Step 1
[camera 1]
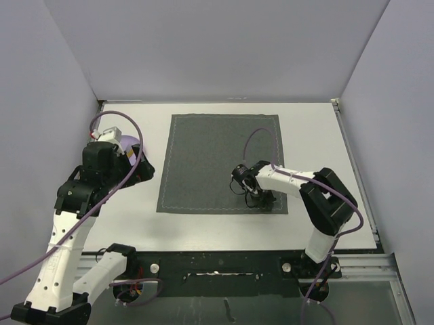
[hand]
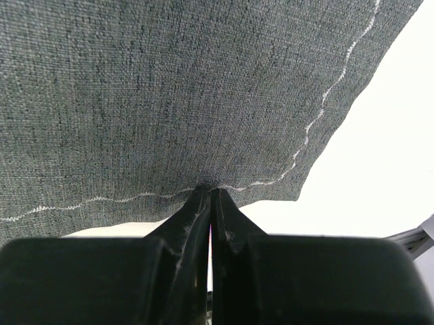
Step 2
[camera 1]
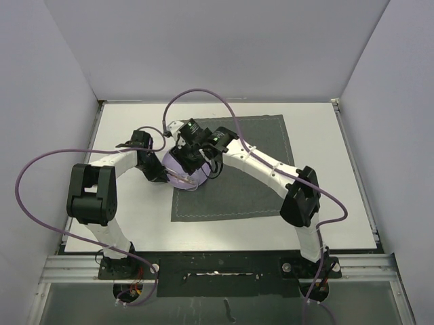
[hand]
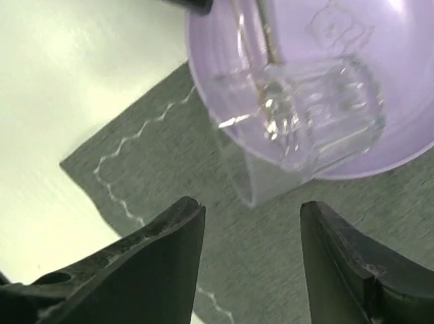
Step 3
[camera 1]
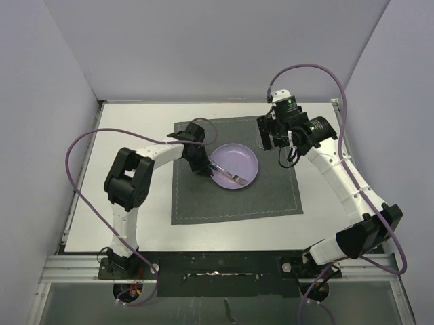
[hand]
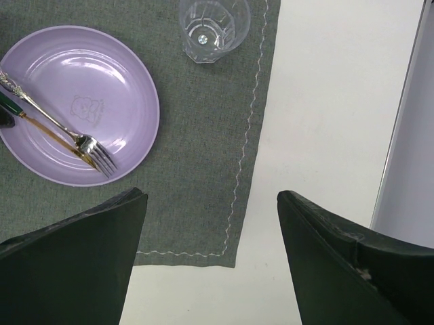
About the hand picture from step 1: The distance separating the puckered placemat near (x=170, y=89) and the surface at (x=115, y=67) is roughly 21 mm.
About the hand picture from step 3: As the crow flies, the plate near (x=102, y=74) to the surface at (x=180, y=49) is 114 mm.
